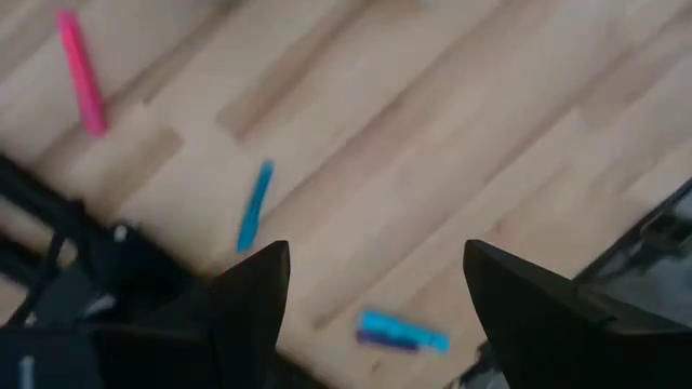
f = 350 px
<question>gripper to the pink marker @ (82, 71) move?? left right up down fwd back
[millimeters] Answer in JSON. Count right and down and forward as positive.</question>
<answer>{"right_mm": -208, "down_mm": -56, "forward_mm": 176}</answer>
